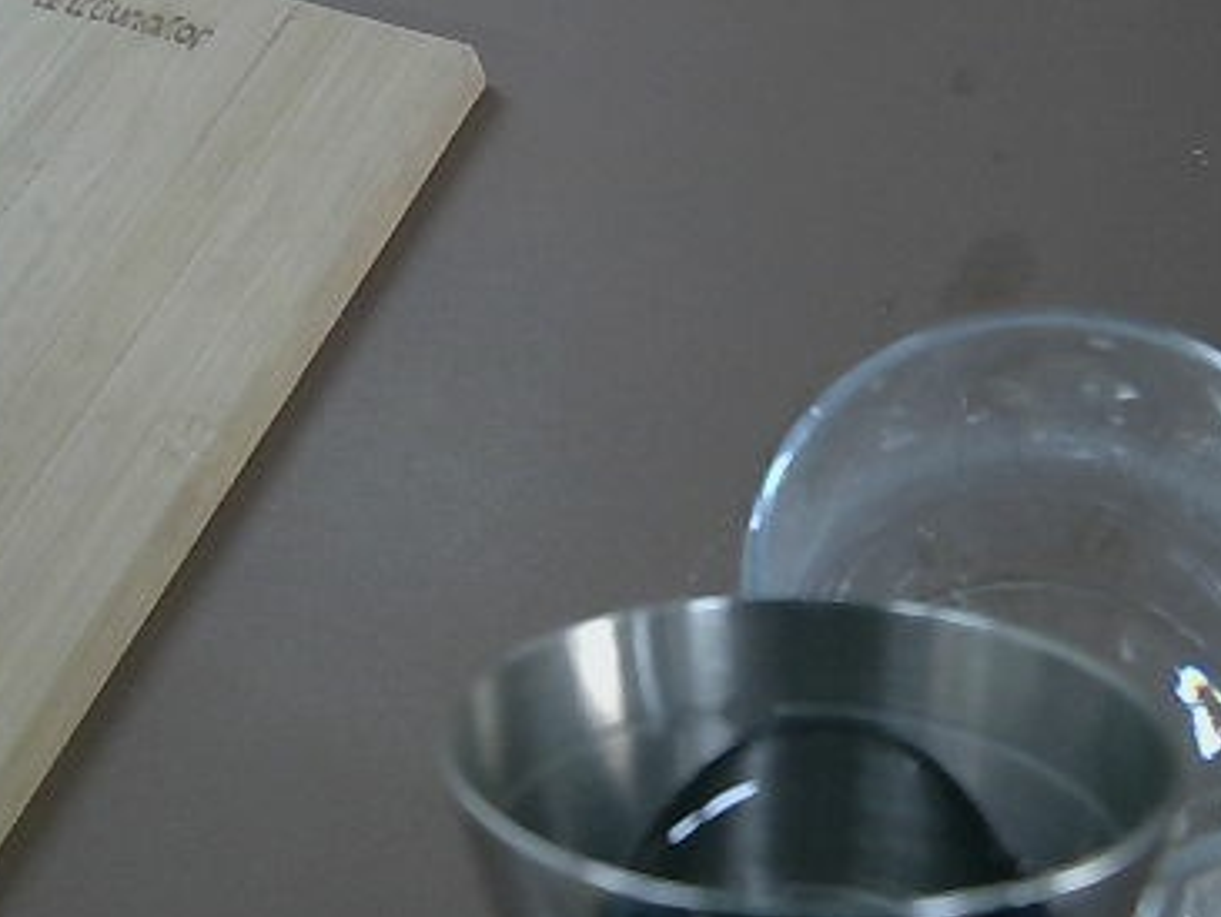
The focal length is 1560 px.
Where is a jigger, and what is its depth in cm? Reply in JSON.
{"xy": [821, 855], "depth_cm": 19.2}
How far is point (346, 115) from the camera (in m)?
0.452
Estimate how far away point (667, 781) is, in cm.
19.8
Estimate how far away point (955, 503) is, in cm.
19.0
